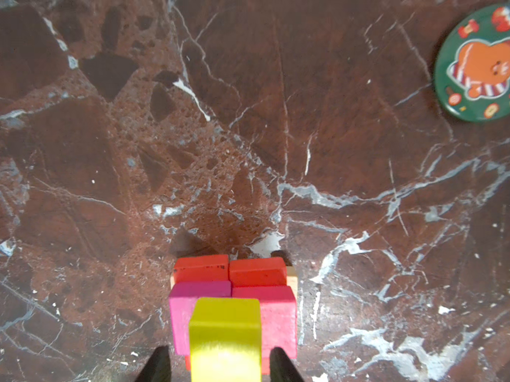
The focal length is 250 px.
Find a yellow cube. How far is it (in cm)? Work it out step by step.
Position in the image: (225, 342)
Opposite edges: (190, 346), (261, 345)
Span in pixels = √((261 − 190)² + (346 − 345)²) = 71 px
Actual span ≈ 2.8 cm
Distance from the camera = focal length × actual span / span in pixels = 250 × 2.8 / 71 = 9.9 cm
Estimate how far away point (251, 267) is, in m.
0.132
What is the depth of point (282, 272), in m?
0.128
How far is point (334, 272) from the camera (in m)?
0.157
